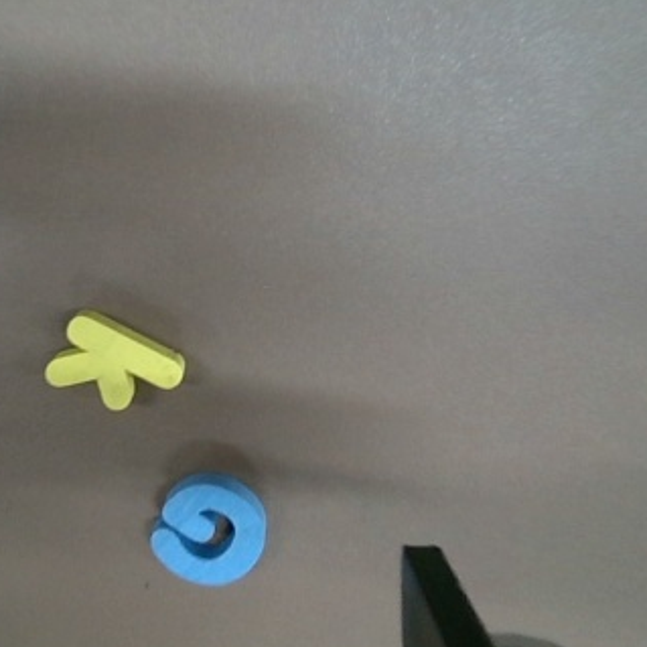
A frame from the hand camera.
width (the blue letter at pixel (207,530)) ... 3.1 centimetres
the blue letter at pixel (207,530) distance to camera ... 22.2 centimetres
